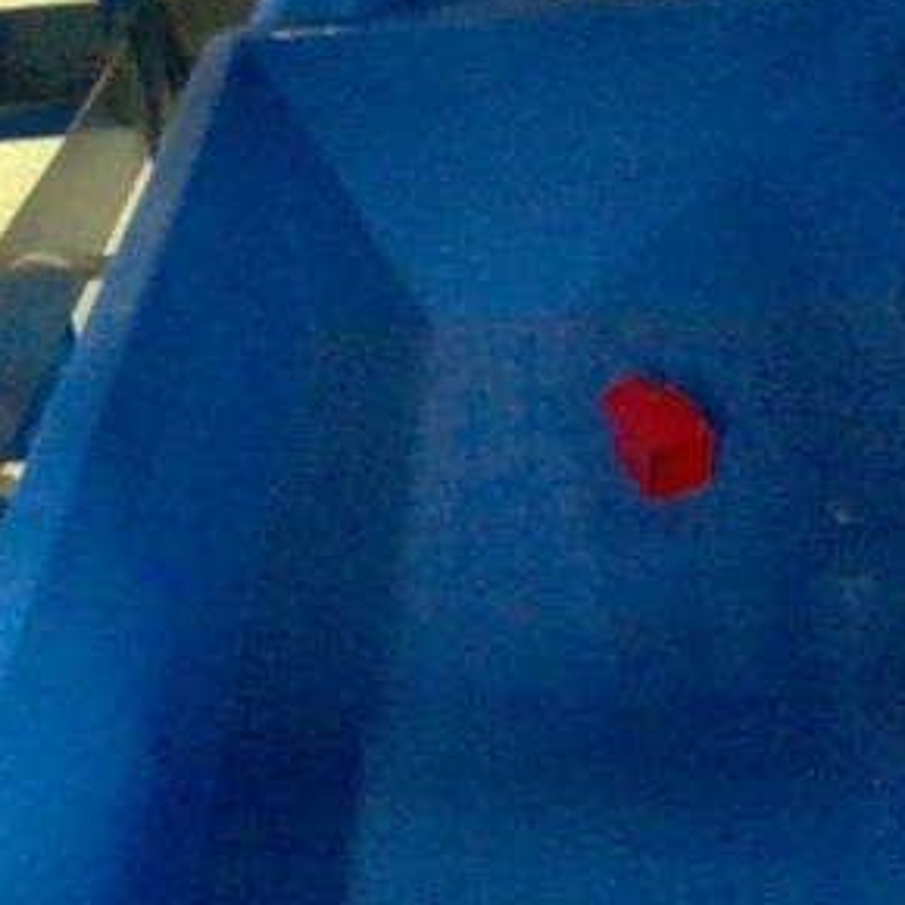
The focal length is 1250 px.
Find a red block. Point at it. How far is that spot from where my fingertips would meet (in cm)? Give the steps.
Where the fingertips would meet: pixel (470, 736), depth: about 10.1 cm
Red block: pixel (663, 438), depth: about 56.2 cm
Forward = object depth - fingertip depth = 56.2 - 10.1 = 46.1 cm
Right of the fingertips: about 12.8 cm
Down from the fingertips: about -3.0 cm
Distance = sqrt(forward^2 + right^2 + down^2) = sqrt(46.1^2 + 12.8^2 + (-3.0)^2) = 47.9 cm
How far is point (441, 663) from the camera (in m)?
0.521
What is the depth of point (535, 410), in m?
0.626
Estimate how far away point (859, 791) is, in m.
0.450
